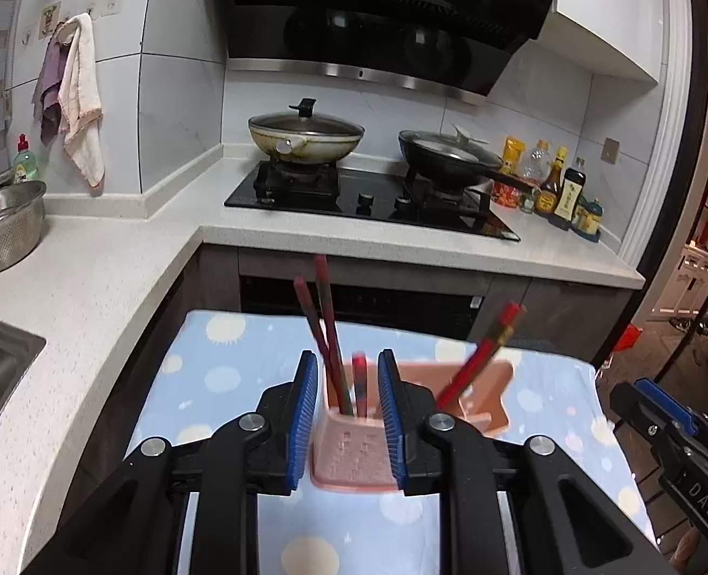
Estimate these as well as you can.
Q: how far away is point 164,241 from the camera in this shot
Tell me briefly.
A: Somewhere near 543 millimetres.
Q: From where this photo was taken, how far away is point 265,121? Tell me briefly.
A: 762 millimetres, roughly.
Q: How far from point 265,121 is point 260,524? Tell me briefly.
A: ~845 millimetres
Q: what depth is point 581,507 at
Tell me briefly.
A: About 48 millimetres.
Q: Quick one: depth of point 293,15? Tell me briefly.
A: Depth: 713 millimetres.
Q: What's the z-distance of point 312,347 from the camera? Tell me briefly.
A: Somewhere near 463 millimetres.
